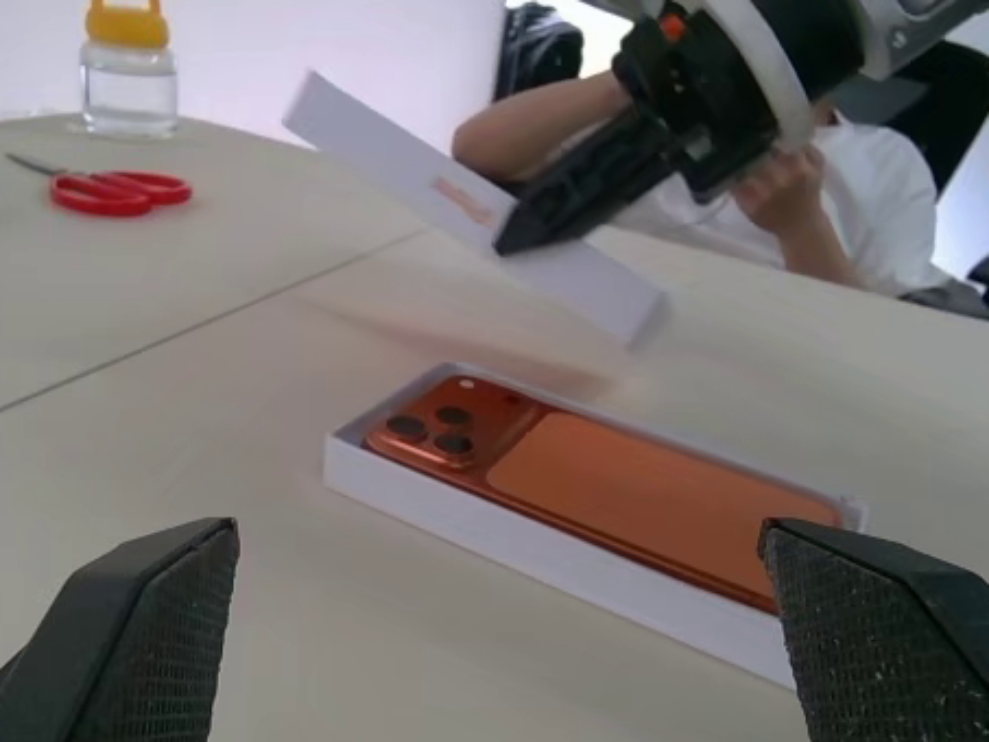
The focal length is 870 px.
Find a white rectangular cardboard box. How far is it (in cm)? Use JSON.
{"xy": [575, 276], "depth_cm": 37.9}
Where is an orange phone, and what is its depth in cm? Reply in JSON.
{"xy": [592, 465], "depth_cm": 31.2}
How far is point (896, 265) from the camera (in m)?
1.068
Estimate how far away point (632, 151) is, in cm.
33.3
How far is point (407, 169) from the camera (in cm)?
37.5
